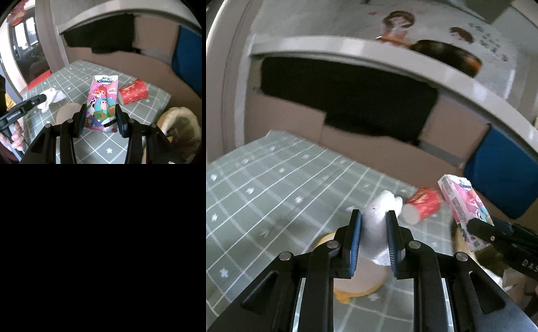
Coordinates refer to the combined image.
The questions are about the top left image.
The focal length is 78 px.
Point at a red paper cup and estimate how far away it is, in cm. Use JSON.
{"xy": [133, 94], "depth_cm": 20.3}
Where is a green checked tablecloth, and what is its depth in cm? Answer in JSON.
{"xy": [75, 78], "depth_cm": 38.4}
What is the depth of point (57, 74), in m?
0.454
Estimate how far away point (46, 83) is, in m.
0.387
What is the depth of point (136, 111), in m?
0.209
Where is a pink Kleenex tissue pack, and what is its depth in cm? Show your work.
Pixel: (103, 104)
Edges: (86, 103), (115, 103)
Span in pixels = 115 − 86 = 29 px
True span ≈ 4.4 cm
Distance from the camera = focal length × true span ÷ span in pixels = 78 × 4.4 ÷ 29 = 11.8 cm
